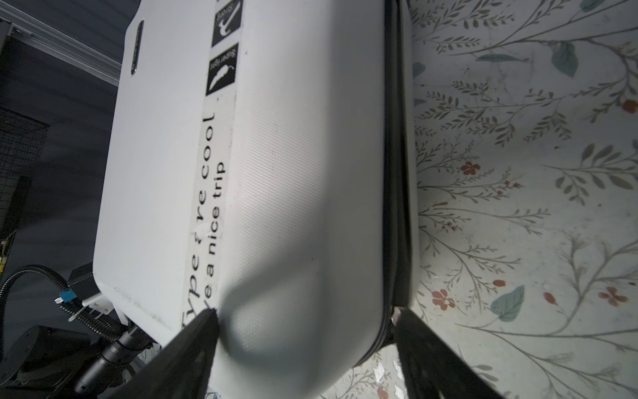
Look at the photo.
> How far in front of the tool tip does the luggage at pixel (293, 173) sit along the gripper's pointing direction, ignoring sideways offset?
Still 2 cm.
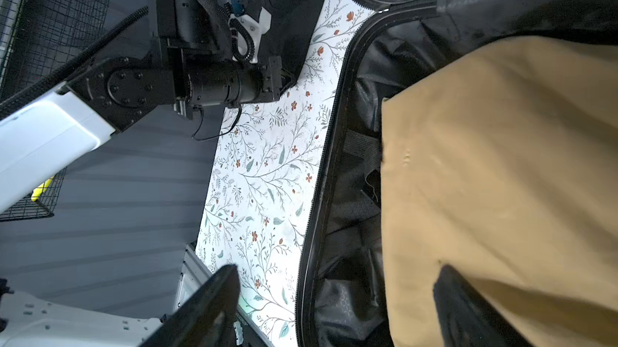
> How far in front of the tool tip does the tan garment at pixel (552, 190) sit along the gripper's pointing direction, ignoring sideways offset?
Still 7 cm.
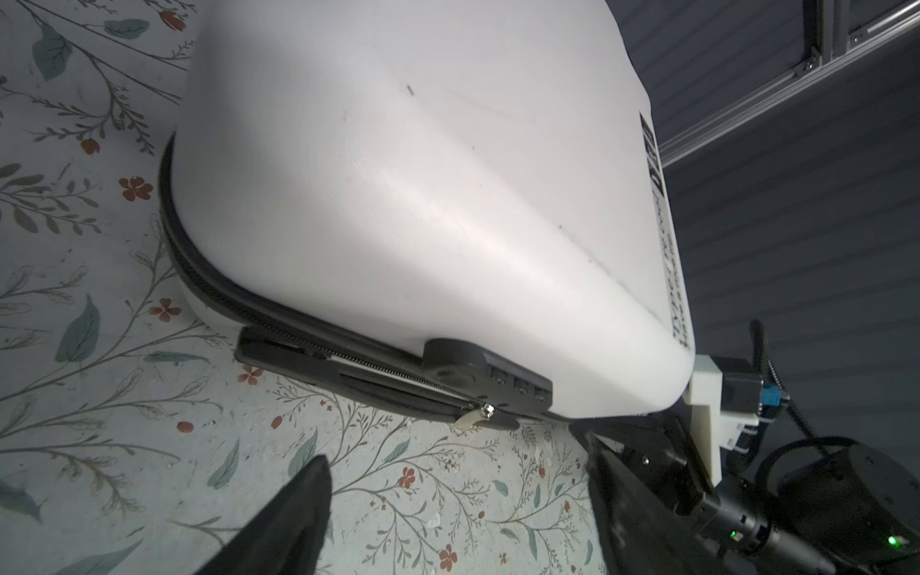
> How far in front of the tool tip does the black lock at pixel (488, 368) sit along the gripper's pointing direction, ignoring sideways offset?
Still 5 cm.
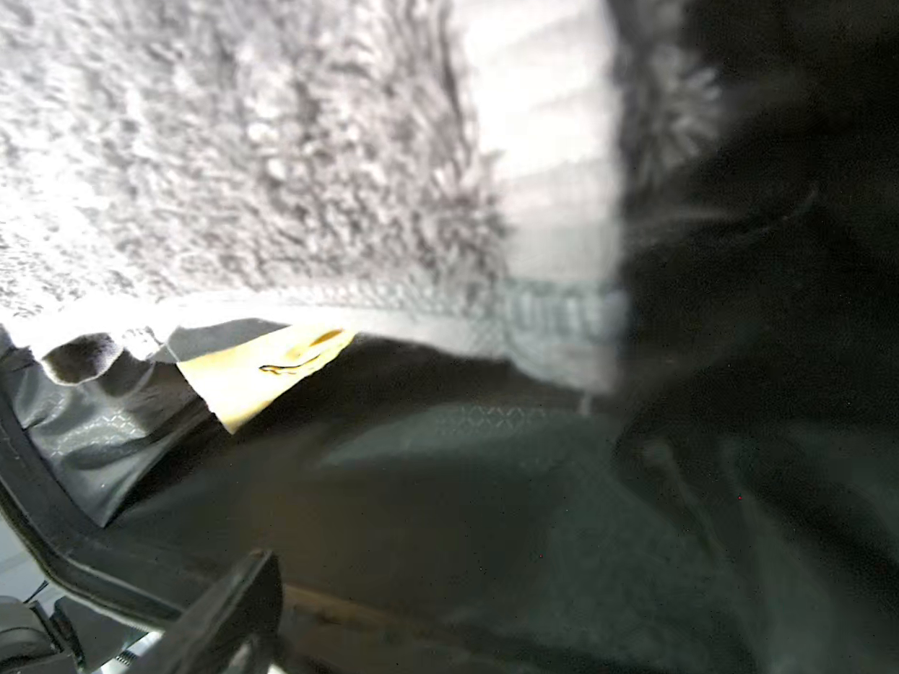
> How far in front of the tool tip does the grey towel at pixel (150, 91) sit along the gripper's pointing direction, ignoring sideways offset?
Still 1 cm.
